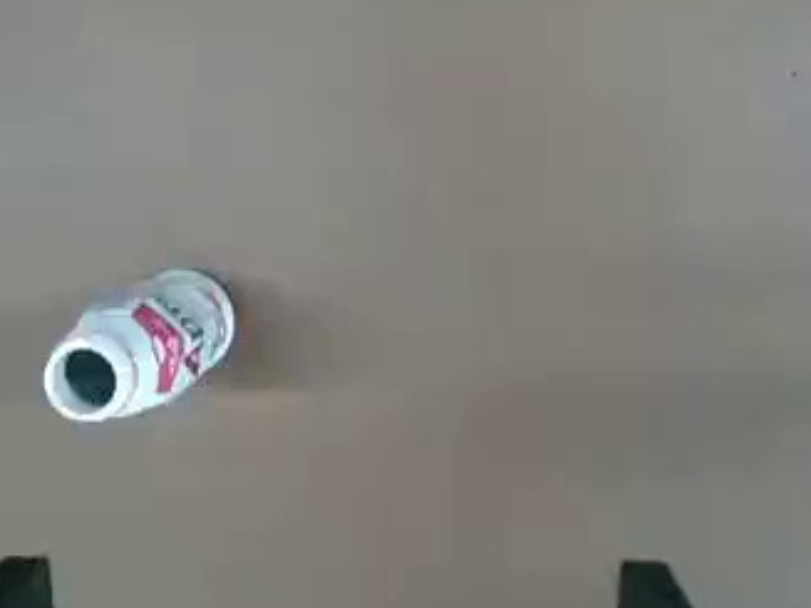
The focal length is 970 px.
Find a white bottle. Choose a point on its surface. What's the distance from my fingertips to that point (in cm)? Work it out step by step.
Where the fingertips would meet: pixel (343, 574), depth ≈ 15.6 cm
White bottle: pixel (145, 346), depth ≈ 45.8 cm
Forward = object depth - fingertip depth = 45.8 - 15.6 = 30.2 cm
Right of the fingertips ≈ -11.0 cm
Down from the fingertips ≈ -1.1 cm
Distance = √(forward² + right² + down²) = √(30.2² + (-11.0)² + (-1.1)²) = 32.2 cm
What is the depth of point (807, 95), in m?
0.60
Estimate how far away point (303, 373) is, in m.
0.62
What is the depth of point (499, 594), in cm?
63.0
